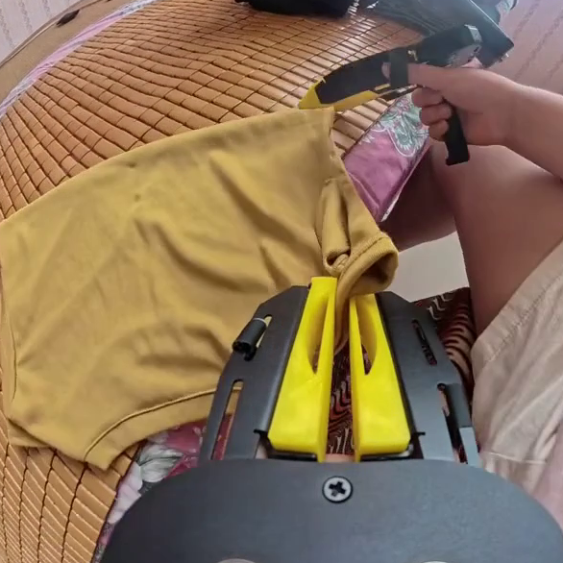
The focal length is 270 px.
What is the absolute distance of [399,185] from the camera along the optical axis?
0.30m

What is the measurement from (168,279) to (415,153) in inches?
13.12

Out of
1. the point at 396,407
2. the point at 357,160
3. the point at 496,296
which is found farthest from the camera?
the point at 357,160

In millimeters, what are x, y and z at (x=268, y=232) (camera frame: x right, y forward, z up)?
(-11, 218, 39)

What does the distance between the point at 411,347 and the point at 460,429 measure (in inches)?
1.21

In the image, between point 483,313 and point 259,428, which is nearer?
point 259,428

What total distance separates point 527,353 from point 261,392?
0.592ft

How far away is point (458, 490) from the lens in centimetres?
3.7

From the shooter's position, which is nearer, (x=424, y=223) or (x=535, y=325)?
(x=535, y=325)

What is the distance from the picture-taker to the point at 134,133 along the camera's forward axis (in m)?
0.29

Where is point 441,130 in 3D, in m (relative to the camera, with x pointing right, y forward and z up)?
(0.137, 0.191, 0.139)

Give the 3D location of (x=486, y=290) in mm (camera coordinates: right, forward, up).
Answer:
(179, 193, -9)

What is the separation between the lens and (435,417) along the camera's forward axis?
57 mm

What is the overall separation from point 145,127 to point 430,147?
0.38 m

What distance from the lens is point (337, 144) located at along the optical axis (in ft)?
0.89

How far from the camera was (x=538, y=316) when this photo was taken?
0.421ft

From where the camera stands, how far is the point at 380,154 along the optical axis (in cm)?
28.5

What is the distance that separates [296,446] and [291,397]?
0.047ft

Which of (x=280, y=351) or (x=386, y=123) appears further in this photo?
(x=386, y=123)

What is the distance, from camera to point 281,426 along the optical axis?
0.07m

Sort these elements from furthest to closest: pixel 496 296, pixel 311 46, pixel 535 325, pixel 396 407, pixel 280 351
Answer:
pixel 311 46 > pixel 496 296 > pixel 535 325 > pixel 280 351 > pixel 396 407

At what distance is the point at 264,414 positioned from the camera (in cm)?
6.8

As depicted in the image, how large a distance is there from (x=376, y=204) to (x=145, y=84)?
389 mm
